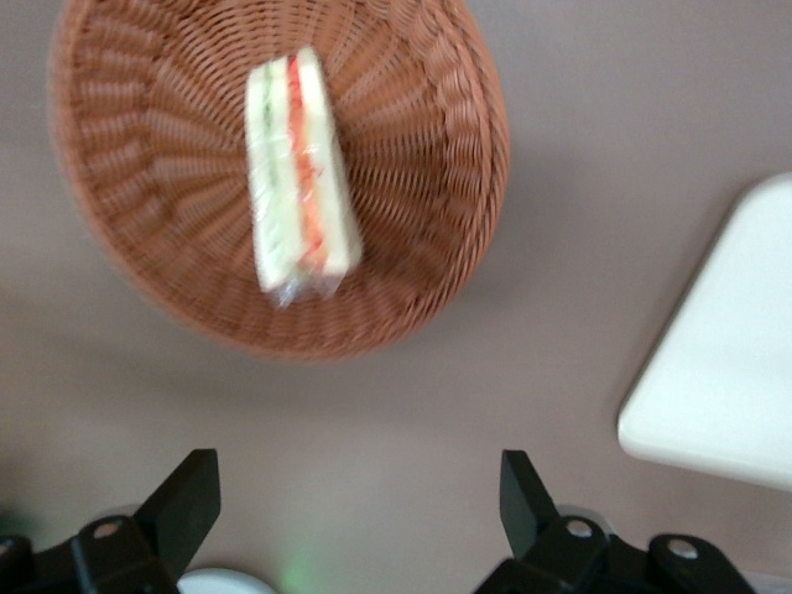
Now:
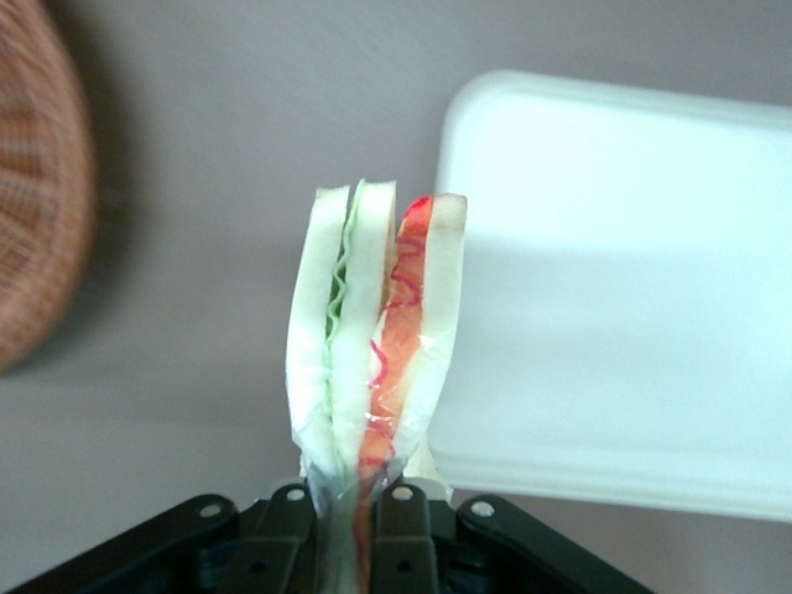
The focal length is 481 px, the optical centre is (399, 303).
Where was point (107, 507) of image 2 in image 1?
[376, 438]
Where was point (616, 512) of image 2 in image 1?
[751, 482]
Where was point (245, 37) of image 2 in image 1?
[599, 118]
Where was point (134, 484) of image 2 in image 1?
[401, 424]
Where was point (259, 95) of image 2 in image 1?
[594, 162]
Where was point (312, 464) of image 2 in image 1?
moved
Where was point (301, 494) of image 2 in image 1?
on the gripper
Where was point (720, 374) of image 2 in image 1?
out of view
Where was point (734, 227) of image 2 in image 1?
out of view
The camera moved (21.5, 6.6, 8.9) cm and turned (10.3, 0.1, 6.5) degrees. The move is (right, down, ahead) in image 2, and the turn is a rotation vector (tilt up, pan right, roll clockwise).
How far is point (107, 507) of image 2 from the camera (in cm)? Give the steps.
Match in image 1: (376, 438)
Lens distortion: small
Corrected for the turn = (376, 438) rotated by (-10.3, -0.1, -6.5) degrees = (395, 539)
Disparity in x = 395 - 107 = 288 px
Pixels from centre = 395 - 399 = -4 px
Depth = (focal length · move right - pixels from centre · move ahead) / disparity = (481 · 21.5 - (-4) · 8.9) / 288 = (10341.5 - (-35.6)) / 288 = 10377.1 / 288 = 36.0 cm
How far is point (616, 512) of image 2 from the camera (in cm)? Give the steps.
Match in image 1: (751, 482)
Lens distortion: small
Corrected for the turn = (751, 482) rotated by (-10.3, -0.1, -6.5) degrees = (803, 542)
Disparity in x = 803 - 616 = 187 px
Pixels from centre = 803 - 399 = 404 px
Depth = (focal length · move right - pixels from centre · move ahead) / disparity = (481 · 21.5 - 404 · 8.9) / 187 = (10341.5 - 3595.6) / 187 = 6745.9 / 187 = 36.1 cm
